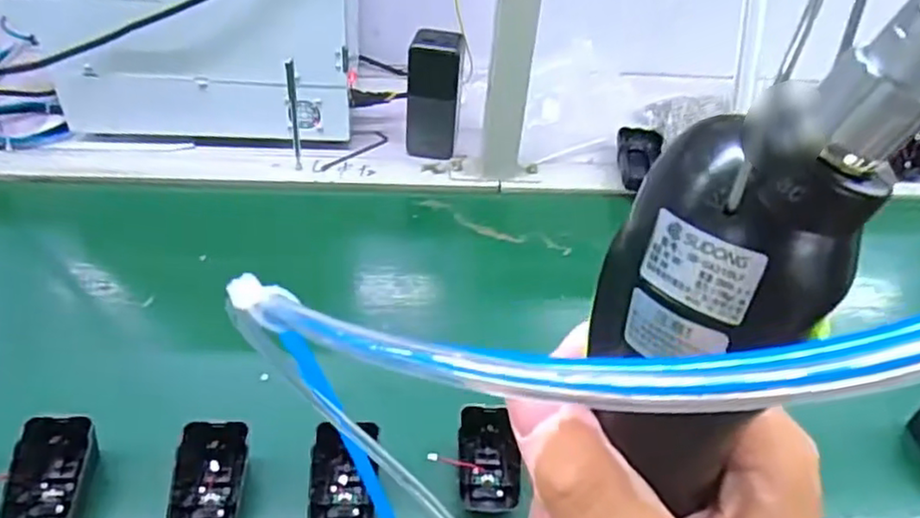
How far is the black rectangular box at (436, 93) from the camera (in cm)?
71.8
